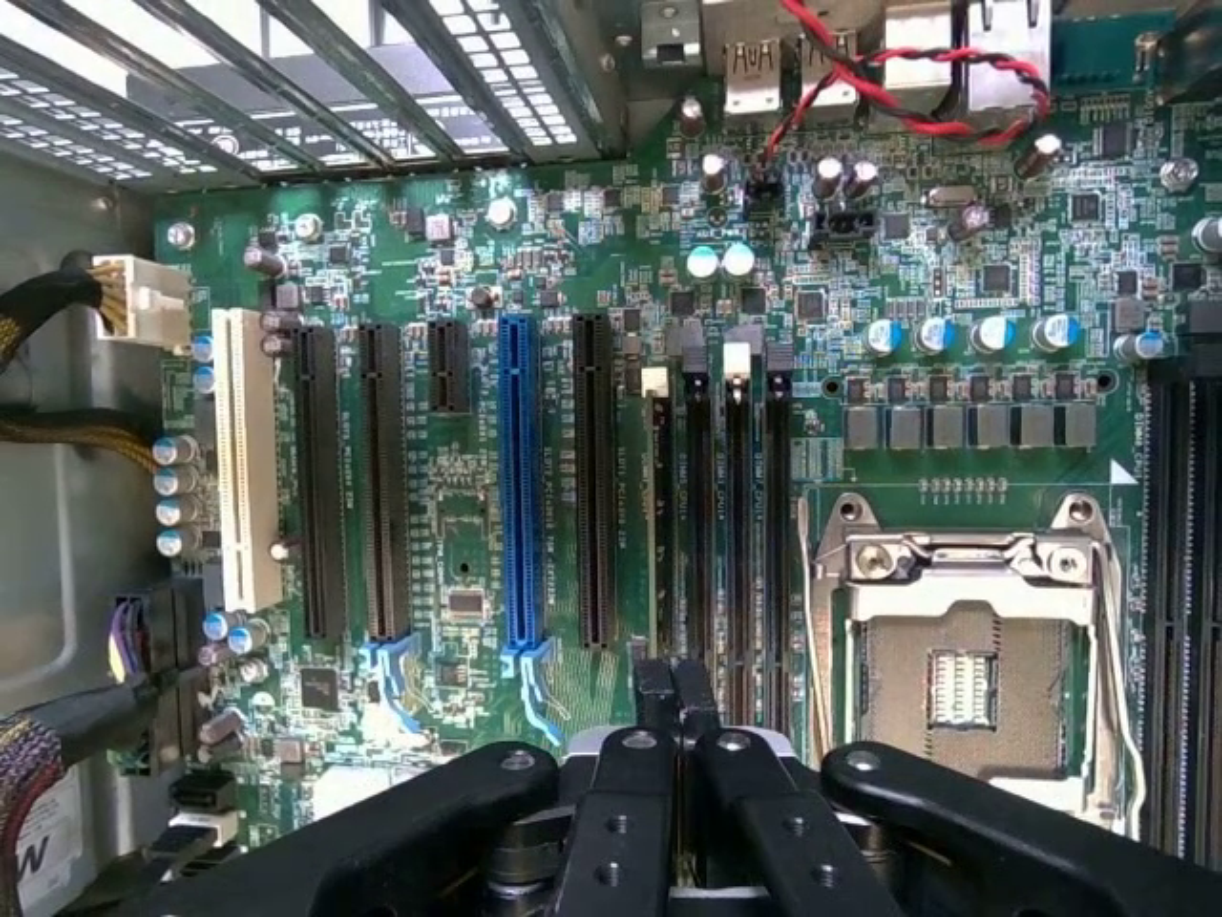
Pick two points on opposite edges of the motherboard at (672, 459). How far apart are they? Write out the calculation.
Actual span ≈ 27.0 cm
Edges: (166, 466), (1150, 453)
Span in pixels = sqrt((1150 - 166)^2 + (466 - 453)^2) = 984 px
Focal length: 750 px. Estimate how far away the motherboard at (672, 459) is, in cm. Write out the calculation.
Distance = focal length * actual span / span in pixels = 750 * 27.0 / 984 = 20.6 cm
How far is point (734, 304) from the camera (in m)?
0.20
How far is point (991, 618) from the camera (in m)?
0.19
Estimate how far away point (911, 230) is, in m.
0.19
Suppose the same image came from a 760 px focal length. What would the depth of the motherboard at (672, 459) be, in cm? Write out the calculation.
Distance = focal length * actual span / span in pixels = 760 * 27.0 / 984 = 20.9 cm
